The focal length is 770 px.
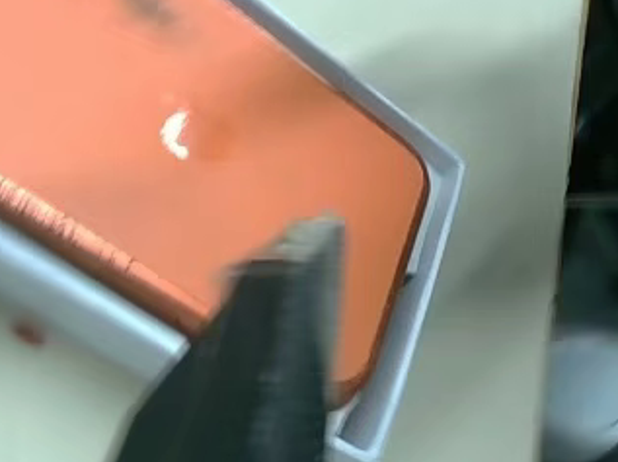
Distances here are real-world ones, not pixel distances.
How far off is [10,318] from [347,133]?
8.3cm

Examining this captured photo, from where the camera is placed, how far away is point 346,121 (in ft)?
0.604

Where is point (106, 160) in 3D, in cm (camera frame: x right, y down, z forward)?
(-3.7, -1.3, 14.5)

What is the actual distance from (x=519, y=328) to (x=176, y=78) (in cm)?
12.2

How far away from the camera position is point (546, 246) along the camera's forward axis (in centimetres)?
23.8

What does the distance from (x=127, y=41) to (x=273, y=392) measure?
0.112 metres

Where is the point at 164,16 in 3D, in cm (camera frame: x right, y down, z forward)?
(-3.1, -4.7, 16.8)

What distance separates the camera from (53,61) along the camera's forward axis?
148 mm

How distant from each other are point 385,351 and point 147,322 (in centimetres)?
5.2

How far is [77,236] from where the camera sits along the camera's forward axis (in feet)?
0.450

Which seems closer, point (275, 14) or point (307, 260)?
point (307, 260)

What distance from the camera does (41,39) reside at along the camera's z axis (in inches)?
5.86

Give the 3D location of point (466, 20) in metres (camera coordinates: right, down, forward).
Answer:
(0.056, -0.075, 0.263)

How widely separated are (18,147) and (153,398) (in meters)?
0.083

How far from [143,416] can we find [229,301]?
1.4 cm

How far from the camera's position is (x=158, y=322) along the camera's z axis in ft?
0.469

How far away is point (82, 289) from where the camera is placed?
0.455 ft

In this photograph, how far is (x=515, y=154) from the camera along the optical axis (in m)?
0.248

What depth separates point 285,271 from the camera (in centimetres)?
8.1
